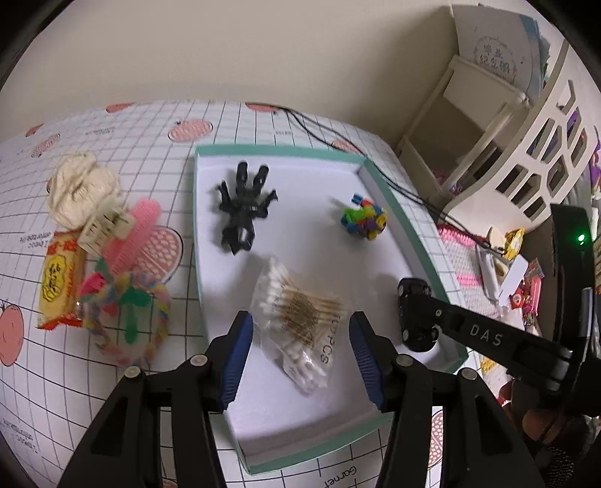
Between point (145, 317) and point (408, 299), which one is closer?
point (145, 317)

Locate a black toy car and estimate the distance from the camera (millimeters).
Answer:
(415, 312), 182 millimeters

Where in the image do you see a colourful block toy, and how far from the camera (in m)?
[364, 222], 0.223 m

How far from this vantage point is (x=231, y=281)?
0.180m

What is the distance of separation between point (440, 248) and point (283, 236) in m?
0.241

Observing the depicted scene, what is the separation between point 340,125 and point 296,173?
22.4cm

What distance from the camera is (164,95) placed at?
0.314 meters

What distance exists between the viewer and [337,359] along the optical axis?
17.3 centimetres

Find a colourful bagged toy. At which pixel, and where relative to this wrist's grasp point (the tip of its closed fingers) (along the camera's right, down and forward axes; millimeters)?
(128, 312), offset (-133, 7, 10)

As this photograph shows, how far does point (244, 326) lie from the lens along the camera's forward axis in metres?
0.102

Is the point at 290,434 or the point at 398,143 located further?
the point at 398,143

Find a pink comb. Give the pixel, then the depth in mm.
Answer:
[133, 233], 150 mm

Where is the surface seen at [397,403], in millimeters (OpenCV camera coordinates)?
(33, 49, 62)

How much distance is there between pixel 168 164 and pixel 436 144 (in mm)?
624

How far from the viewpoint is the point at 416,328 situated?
0.178 meters

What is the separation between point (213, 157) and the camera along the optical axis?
228 mm

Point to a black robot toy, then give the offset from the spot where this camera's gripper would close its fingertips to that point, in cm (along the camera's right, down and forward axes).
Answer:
[242,210], offset (-4.7, -7.4, 5.6)

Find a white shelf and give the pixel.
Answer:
(526, 150)

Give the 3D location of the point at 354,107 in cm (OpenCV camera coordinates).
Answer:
(12.4, -33.8, 42.7)

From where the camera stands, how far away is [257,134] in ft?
0.995

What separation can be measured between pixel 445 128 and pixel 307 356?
628mm

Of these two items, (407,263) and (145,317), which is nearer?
(145,317)

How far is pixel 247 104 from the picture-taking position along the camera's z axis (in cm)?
35.0
